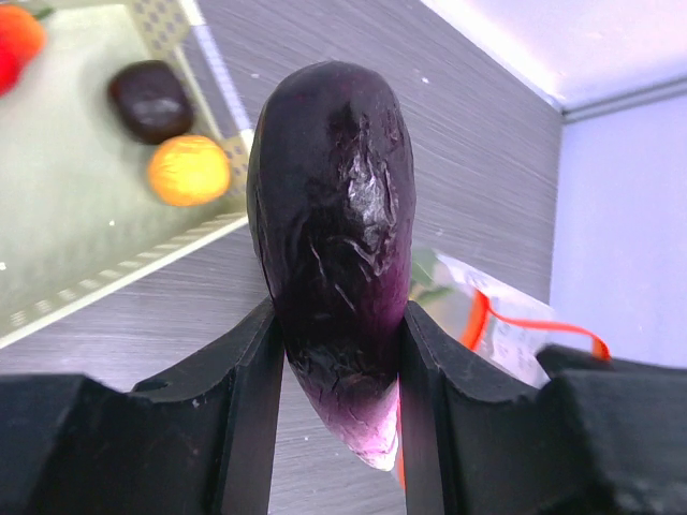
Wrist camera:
spatial distance the dark purple toy eggplant @ [334, 215] to the point at [261, 201] = 18 millimetres
3D distance between the point at [363, 52] and the point at [288, 484] = 500 millimetres
Distance (the point at [9, 236], the point at [340, 190]) = 314 millimetres
the point at [261, 201] depth from viewpoint = 100 millimetres
sensor-to-dark purple toy eggplant @ [334, 215] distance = 96 millimetres
